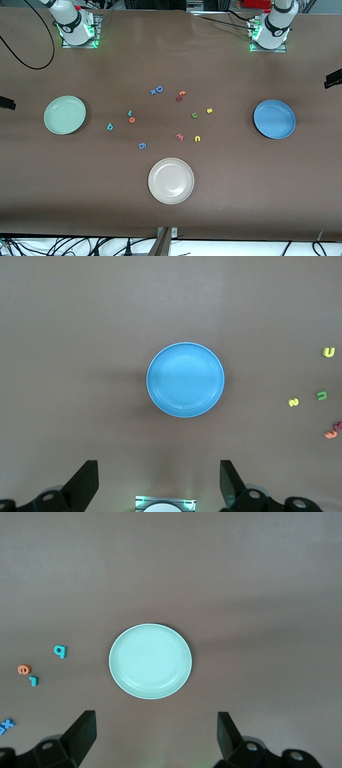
<question>need to line up on the blue plate at x=185, y=379, how much each way
(Unit: centimetres)</question>
<answer>Right by 4.2 cm and up by 4.7 cm</answer>
<question>Tell me how much farther the gripper must advance to line up with the blue plate at x=185, y=379. (Unit: centimetres)</question>
<answer>About 38.2 cm</answer>
